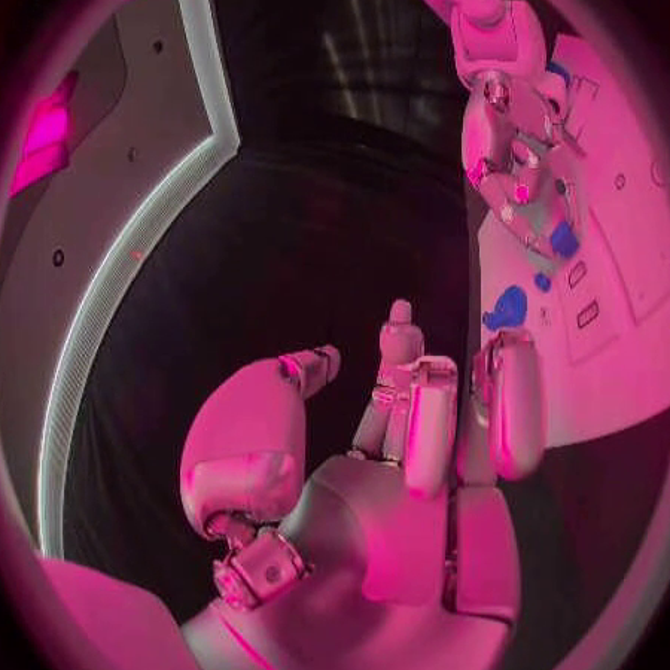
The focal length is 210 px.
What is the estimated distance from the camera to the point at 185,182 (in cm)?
100.5

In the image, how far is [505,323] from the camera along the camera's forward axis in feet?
0.651

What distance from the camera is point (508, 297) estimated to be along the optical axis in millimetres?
196

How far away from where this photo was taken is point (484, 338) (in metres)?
0.263
